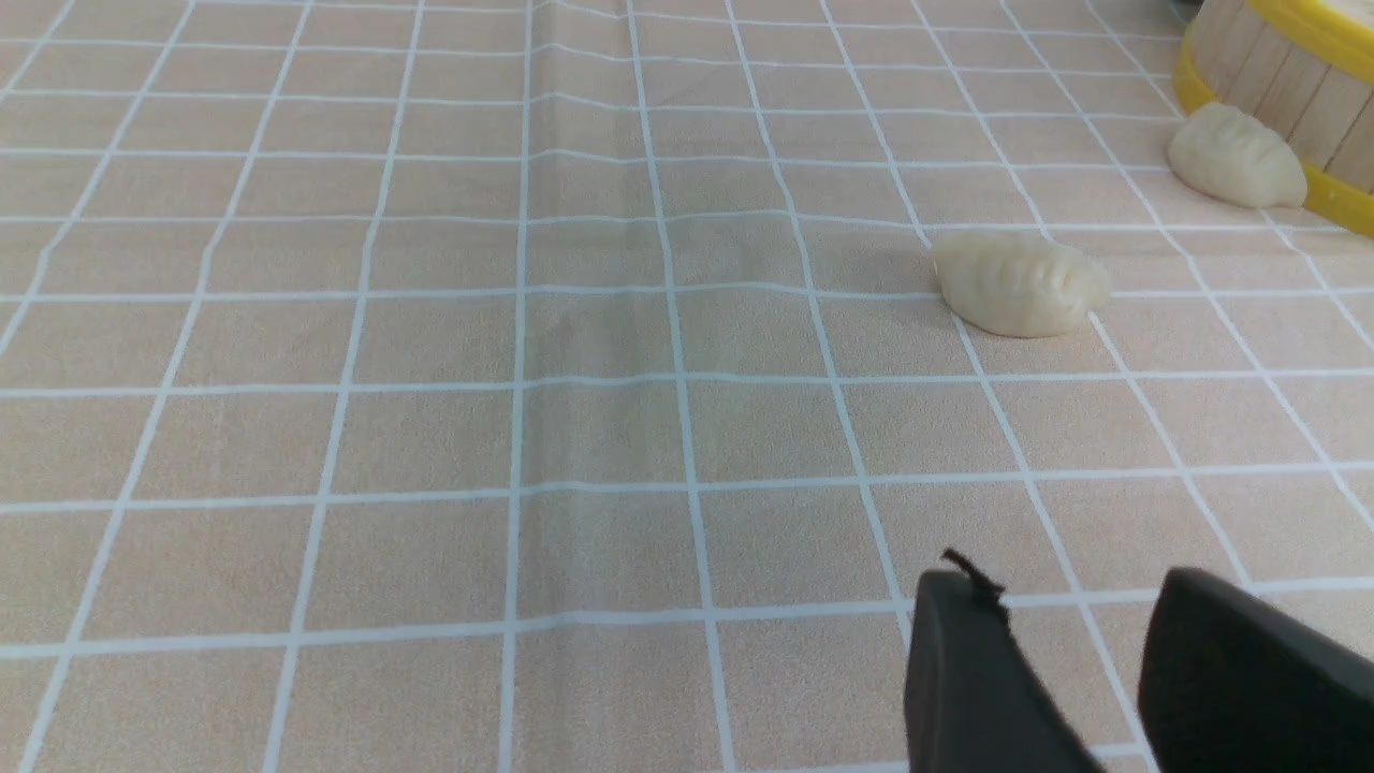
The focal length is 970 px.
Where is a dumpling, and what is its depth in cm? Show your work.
Pixel: (1023, 286)
Edges: (939, 282), (1110, 287)
Apparent size = sqrt((1110 - 939)**2 + (287 - 282)**2) = 171 px
True size ~ 6.0 cm
Depth = focal length * true size / apparent size = 970 * 6.0 / 171 = 34.0 cm
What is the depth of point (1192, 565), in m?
0.261
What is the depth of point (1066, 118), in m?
0.423
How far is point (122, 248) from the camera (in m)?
0.310
